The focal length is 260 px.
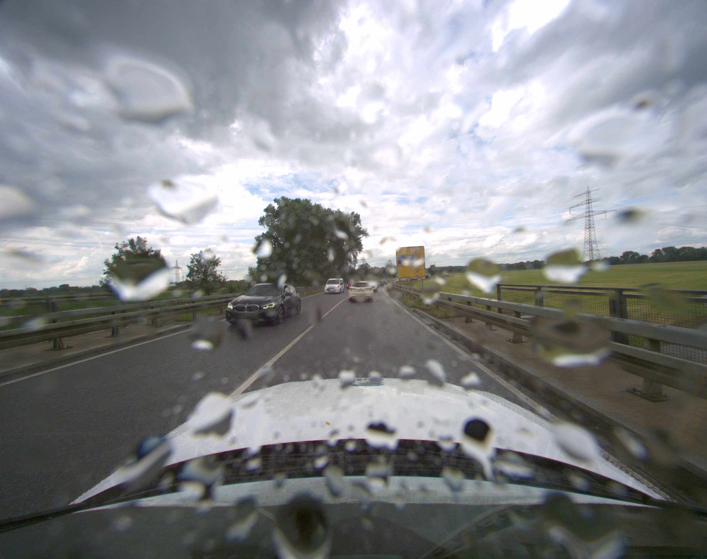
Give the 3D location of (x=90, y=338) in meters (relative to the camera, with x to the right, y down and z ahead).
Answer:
(-7.13, 1.59, 7.03)

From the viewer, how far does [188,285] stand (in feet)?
137

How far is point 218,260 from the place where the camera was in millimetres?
46444

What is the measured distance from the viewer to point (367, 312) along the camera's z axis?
12305 millimetres

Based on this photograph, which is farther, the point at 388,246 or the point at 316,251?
the point at 316,251

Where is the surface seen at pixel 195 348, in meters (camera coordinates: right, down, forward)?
(-3.70, 1.60, 6.02)

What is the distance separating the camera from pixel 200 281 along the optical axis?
4229 centimetres

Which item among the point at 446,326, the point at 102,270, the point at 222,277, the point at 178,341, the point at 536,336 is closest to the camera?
the point at 536,336

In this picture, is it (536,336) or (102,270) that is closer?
(536,336)

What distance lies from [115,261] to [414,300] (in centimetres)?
3406

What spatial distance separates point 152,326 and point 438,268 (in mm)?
34339

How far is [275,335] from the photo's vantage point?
24.5 feet

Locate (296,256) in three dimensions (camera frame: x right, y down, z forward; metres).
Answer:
(-17.03, -5.81, 72.69)

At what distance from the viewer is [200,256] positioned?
1690 inches

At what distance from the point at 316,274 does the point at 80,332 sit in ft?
203

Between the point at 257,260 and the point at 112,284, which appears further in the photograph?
the point at 257,260

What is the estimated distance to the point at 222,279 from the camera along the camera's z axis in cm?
4454

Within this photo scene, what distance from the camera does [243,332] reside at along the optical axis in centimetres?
909

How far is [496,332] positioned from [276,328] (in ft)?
21.3

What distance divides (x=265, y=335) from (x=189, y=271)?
43020mm

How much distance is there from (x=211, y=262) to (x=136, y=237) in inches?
461

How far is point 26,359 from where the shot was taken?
5.20m

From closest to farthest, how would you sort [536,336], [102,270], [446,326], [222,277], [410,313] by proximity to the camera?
[536,336] < [446,326] < [410,313] < [102,270] < [222,277]
